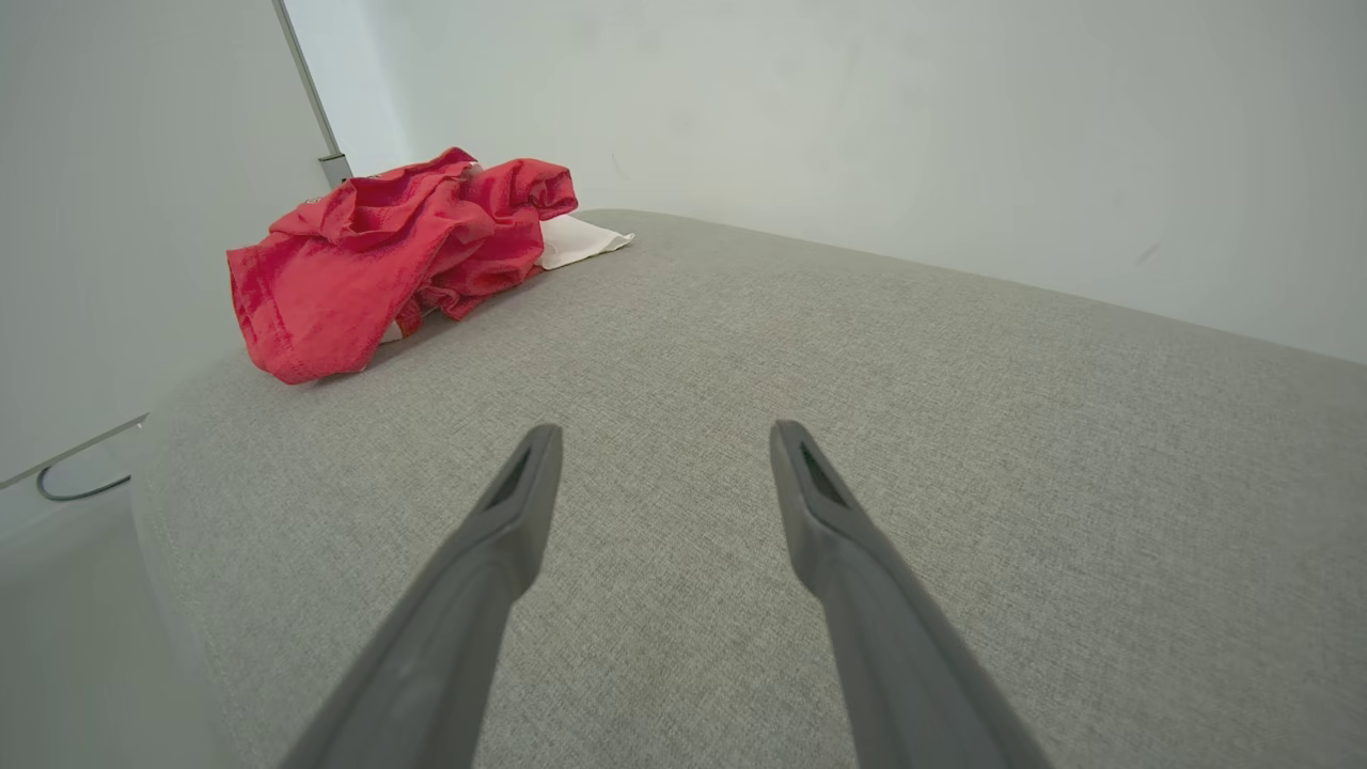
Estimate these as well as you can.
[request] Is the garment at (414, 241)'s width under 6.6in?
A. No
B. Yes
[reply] B
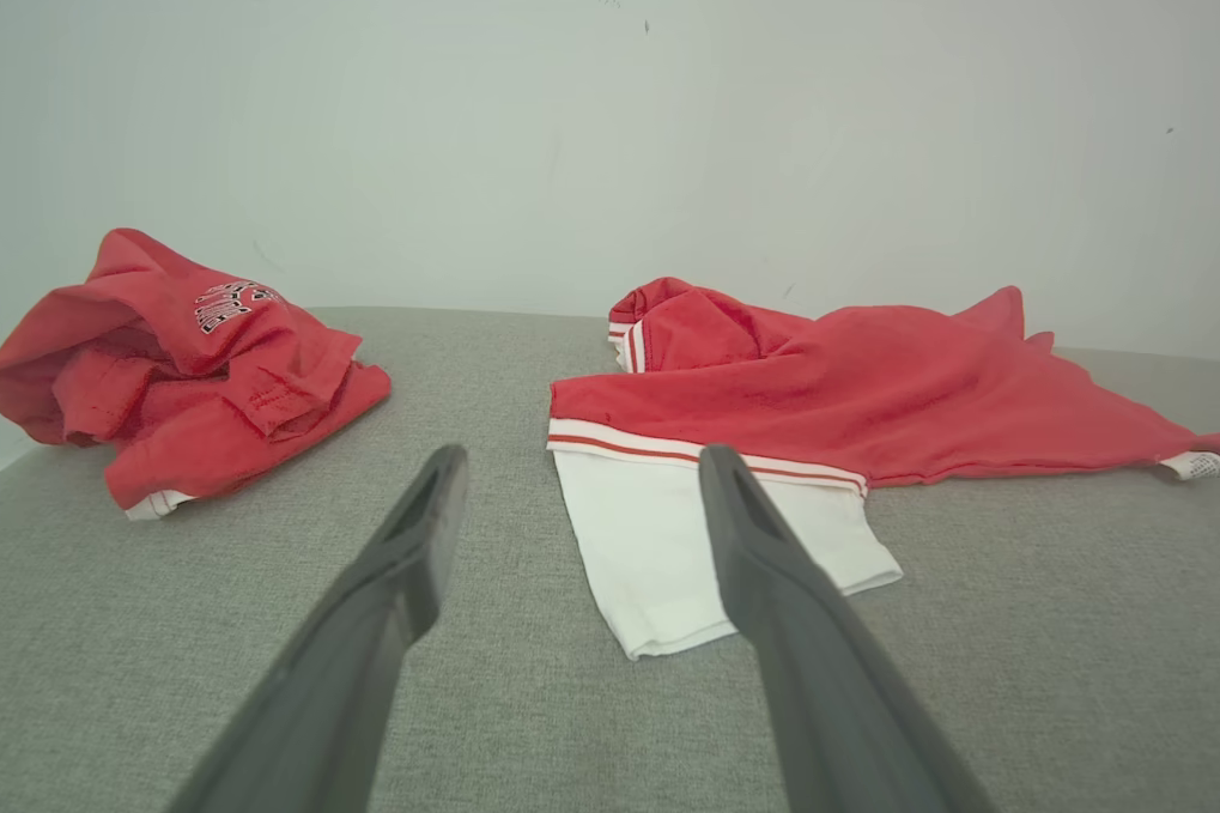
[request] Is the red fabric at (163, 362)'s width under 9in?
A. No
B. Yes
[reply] B
